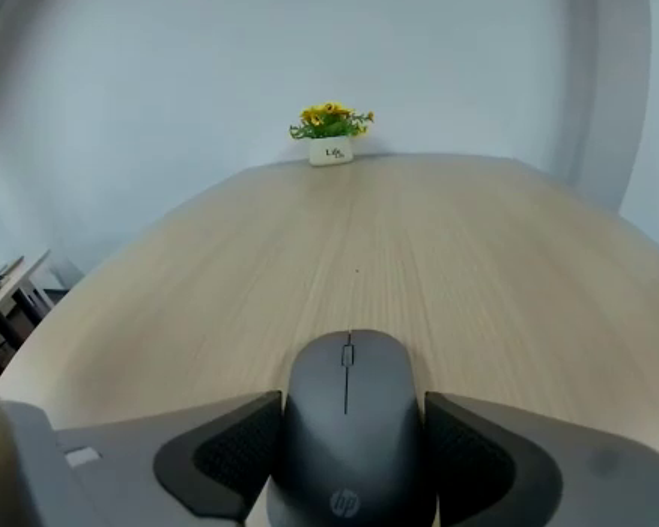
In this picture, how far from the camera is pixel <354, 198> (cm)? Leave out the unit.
35.4
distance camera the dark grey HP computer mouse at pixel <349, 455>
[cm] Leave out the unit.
6.4
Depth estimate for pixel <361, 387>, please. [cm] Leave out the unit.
8.5
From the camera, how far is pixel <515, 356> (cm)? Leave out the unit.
9.9
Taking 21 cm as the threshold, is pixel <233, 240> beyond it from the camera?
Yes
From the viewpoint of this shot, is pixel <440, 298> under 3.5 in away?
No
